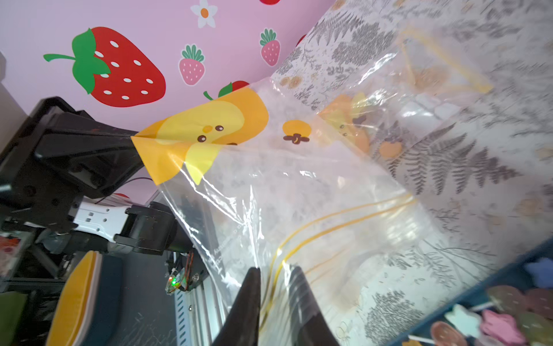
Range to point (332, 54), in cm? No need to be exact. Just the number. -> 45
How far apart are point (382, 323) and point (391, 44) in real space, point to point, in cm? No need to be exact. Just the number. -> 42
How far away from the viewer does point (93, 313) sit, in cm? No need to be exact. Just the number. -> 47
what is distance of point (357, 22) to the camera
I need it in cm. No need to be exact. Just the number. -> 45
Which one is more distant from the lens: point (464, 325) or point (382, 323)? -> point (382, 323)
